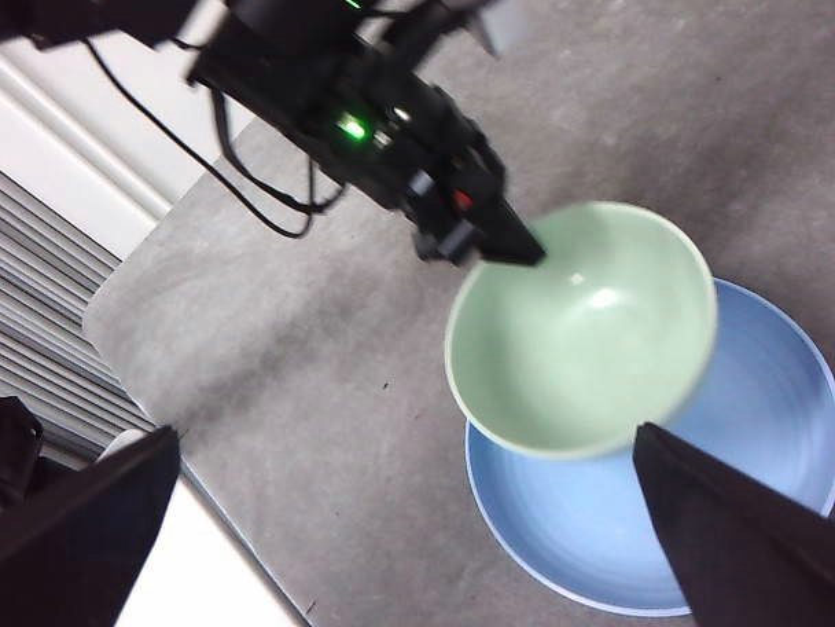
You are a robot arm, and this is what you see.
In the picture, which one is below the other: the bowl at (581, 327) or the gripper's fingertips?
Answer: The gripper's fingertips appear below the bowl at (581, 327) in the picture.
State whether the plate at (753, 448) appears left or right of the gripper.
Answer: Right for the plate at (753, 448).
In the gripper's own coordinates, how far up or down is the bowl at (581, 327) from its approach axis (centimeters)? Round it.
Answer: In the gripper's frame, the vertical correction needed to align with the bowl at (581, 327) is 7 cm down.
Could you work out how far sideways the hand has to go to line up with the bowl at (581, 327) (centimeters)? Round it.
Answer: Looks like 10 cm to the right.
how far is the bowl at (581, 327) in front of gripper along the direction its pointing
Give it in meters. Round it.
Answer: 0.22 m.
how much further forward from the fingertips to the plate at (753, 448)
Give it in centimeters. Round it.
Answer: Looks like 17 cm.
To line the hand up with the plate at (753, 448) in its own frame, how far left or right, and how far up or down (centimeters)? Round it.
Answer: You'd move 18 cm to the right and 12 cm down.
